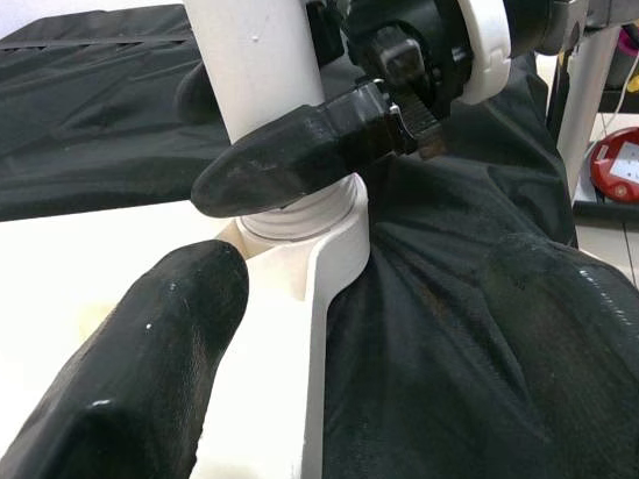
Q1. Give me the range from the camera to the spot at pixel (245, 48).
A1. Around 15.4 centimeters.

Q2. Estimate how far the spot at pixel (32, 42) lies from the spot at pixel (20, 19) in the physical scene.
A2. Around 3.7 centimeters.

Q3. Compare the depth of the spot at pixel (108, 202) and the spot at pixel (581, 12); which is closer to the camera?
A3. The spot at pixel (581, 12).

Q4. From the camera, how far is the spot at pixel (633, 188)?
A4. Around 104.8 centimeters.

